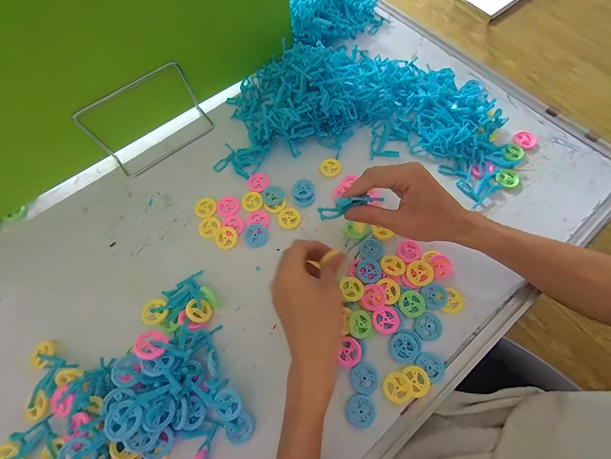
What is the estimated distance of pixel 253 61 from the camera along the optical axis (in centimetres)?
45.7

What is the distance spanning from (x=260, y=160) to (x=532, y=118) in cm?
41.4

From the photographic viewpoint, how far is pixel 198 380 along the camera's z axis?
28.7 cm

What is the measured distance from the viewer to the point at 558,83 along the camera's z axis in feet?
3.402

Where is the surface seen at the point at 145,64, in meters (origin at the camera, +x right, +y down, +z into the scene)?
(-0.253, -0.260, 0.439)

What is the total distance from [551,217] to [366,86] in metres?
0.299

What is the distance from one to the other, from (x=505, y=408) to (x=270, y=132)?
45.6 centimetres

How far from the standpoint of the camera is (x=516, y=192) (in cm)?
37.1

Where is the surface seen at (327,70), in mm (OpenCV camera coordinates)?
(30, -216, 377)

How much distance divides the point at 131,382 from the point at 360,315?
243 millimetres

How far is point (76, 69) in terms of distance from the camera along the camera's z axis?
40.5 centimetres

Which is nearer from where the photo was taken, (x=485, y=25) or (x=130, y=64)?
(x=130, y=64)

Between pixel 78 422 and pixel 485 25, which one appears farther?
pixel 485 25

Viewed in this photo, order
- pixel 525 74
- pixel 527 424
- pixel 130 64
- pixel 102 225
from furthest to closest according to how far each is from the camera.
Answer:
pixel 525 74 > pixel 130 64 > pixel 102 225 > pixel 527 424

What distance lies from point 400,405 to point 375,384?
0.100 ft

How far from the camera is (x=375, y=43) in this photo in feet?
1.595

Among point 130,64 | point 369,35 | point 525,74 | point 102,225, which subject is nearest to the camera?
point 102,225

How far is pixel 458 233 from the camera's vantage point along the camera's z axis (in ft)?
0.893

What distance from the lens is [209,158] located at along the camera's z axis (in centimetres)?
41.3

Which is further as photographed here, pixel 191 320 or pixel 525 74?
pixel 525 74

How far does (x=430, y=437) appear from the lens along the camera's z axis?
339 mm

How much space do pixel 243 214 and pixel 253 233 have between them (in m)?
0.033

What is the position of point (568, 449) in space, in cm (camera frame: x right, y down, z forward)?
(26.4, 22.1, 27.9)
